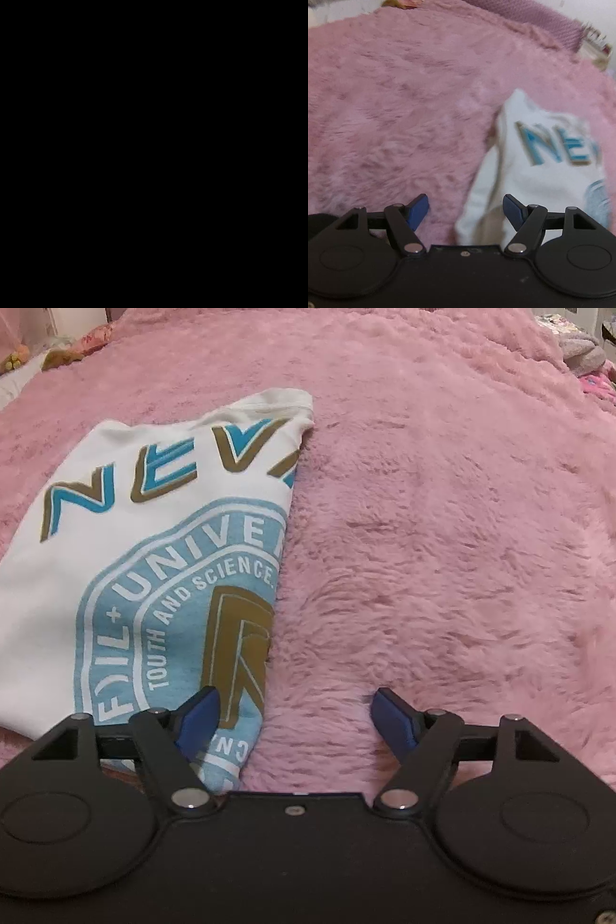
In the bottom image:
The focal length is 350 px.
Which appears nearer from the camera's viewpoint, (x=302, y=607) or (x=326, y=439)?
(x=302, y=607)

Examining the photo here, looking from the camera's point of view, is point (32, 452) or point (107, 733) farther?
point (32, 452)

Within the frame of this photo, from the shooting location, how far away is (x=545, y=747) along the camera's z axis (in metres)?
0.070

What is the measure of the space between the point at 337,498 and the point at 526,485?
6.08 inches

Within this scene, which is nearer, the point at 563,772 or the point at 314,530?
the point at 563,772

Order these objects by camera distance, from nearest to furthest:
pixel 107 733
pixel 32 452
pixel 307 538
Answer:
pixel 107 733 → pixel 307 538 → pixel 32 452

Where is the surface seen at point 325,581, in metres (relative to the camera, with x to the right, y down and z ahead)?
(0.009, -0.018, 0.187)

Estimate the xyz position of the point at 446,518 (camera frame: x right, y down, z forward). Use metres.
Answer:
(0.086, -0.061, 0.204)

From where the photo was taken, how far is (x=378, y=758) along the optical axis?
5.54 inches

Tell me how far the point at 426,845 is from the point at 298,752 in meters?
0.104

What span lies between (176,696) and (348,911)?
0.137 m

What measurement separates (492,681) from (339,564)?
0.100 m

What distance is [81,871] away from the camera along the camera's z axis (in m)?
0.033

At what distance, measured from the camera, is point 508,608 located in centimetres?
16.5

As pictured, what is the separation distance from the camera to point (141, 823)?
4.6 centimetres

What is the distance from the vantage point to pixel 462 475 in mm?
231

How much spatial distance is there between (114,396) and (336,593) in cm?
52.9

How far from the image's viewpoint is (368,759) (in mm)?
141

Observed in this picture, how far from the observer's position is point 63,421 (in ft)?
1.303

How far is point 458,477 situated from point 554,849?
0.248 m

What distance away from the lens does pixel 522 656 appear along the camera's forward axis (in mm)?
151

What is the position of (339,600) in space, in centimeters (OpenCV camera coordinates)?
(1.6, -0.8, 17.9)

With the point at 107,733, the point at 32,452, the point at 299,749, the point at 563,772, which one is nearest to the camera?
the point at 563,772
